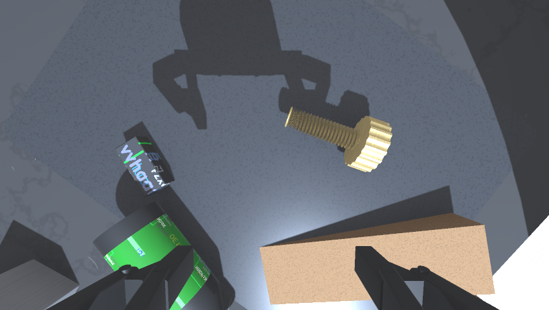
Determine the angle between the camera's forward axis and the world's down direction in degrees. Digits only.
2
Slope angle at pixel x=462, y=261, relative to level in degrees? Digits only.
10
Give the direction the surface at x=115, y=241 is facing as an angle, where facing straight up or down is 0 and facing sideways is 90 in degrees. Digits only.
7
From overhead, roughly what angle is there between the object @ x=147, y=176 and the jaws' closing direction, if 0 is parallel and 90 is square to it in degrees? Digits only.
58
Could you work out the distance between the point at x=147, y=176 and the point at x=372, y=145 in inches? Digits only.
8.0
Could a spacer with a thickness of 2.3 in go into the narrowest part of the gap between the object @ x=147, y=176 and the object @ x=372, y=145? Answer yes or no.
Yes
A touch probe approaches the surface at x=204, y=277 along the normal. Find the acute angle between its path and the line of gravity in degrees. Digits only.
81
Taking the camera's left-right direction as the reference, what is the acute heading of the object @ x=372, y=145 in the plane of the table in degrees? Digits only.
19
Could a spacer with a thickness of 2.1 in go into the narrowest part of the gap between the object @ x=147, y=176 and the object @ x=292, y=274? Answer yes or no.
Yes
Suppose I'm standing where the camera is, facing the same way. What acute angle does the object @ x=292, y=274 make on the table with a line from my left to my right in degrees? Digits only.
11
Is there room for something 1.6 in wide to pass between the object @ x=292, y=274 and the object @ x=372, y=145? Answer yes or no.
Yes
